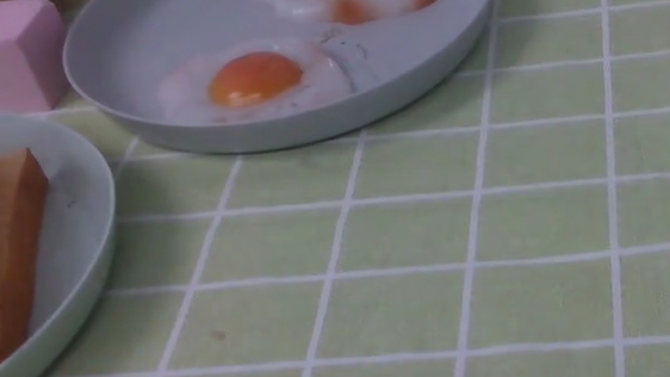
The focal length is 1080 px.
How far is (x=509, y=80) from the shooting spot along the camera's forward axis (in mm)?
434

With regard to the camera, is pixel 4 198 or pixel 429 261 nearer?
pixel 429 261

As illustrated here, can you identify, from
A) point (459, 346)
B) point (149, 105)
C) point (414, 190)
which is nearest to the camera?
point (459, 346)

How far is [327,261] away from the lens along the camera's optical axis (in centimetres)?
37.2

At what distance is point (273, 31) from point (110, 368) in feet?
0.645

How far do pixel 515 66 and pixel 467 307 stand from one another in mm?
139

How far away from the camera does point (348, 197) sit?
398 millimetres

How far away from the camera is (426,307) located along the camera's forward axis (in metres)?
0.342

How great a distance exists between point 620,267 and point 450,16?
0.180 metres

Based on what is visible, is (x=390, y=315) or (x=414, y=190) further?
(x=414, y=190)

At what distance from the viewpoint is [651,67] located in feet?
1.374

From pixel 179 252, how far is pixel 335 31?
14.0cm

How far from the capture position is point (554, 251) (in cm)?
34.8

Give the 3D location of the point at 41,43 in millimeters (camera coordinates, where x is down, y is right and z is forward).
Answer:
(-59, -121, 490)

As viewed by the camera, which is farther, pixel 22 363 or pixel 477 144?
pixel 477 144

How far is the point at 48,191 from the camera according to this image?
0.439m

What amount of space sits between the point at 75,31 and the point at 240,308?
7.38 inches

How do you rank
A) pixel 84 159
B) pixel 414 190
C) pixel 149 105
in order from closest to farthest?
pixel 414 190 → pixel 84 159 → pixel 149 105

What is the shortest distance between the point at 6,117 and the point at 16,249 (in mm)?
85

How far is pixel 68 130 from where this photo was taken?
44.0cm

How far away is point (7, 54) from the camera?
1.582ft

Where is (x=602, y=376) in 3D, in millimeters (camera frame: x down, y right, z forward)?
(54, 76, 301)

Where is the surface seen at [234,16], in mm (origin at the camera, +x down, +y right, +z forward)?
(-78, -45, 520)
